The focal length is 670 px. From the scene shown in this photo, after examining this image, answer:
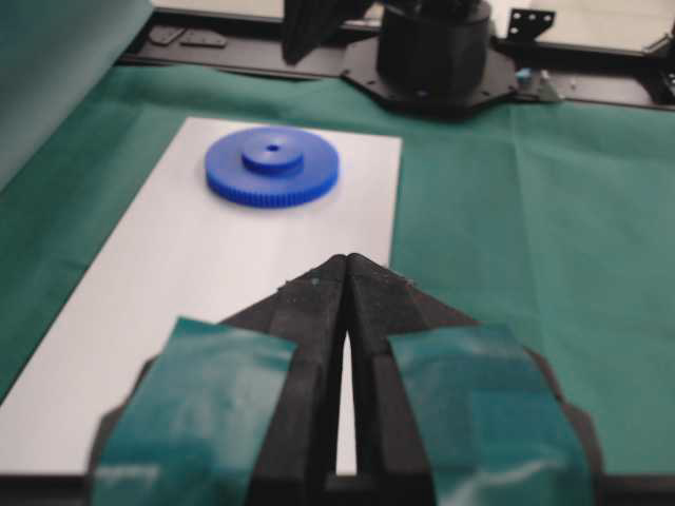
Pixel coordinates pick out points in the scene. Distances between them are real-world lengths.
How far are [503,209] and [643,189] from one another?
0.499 feet

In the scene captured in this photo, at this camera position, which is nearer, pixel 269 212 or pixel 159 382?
pixel 159 382

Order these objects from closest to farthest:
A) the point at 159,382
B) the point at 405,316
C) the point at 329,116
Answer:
the point at 159,382, the point at 405,316, the point at 329,116

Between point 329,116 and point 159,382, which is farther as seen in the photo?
point 329,116

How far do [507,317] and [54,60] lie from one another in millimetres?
531

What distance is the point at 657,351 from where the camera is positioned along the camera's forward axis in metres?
0.464

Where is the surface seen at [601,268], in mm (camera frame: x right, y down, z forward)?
(220, 16, 536)

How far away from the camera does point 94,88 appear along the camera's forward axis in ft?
2.510

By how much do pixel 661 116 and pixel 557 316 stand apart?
38.8 cm

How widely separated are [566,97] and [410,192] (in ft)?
1.018

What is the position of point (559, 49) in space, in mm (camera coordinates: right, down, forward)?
(317, -272, 909)

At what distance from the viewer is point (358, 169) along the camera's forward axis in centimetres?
63.7

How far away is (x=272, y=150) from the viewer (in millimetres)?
623

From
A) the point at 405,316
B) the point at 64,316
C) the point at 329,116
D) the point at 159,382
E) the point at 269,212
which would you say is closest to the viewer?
the point at 159,382

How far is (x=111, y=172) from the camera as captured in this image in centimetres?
62.1

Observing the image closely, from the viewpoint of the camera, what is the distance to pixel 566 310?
49.2 centimetres

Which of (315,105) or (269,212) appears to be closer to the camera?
(269,212)

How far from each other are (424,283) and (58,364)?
262 mm

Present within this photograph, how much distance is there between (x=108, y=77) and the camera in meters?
0.788

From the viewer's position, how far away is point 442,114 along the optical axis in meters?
0.741

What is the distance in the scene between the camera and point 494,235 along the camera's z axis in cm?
56.3

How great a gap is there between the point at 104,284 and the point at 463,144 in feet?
1.262

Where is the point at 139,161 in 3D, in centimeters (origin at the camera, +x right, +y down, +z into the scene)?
(-17.7, -8.3, 63.8)
